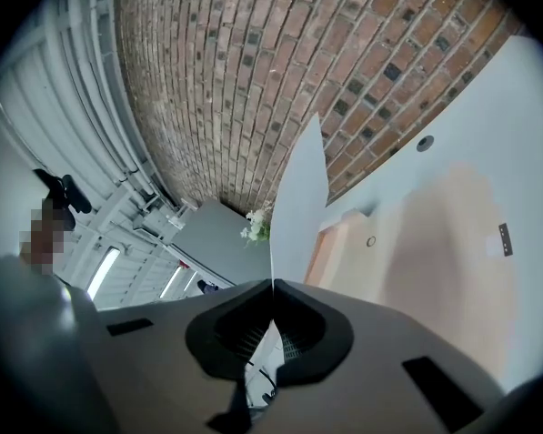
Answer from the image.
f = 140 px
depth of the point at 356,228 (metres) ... 0.38
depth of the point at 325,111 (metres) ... 0.37
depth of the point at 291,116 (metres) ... 0.44
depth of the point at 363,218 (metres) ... 0.36
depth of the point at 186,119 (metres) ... 0.64
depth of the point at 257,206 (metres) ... 1.06
